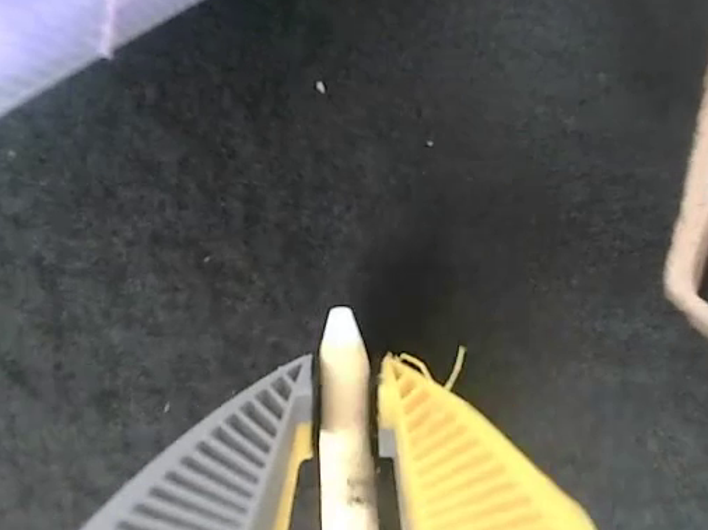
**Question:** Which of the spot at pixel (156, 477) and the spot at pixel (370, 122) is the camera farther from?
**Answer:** The spot at pixel (370, 122) is deeper.

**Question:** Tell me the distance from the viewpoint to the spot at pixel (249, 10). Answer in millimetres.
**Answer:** 160 mm or so.

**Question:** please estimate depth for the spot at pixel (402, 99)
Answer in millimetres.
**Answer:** 153 mm.

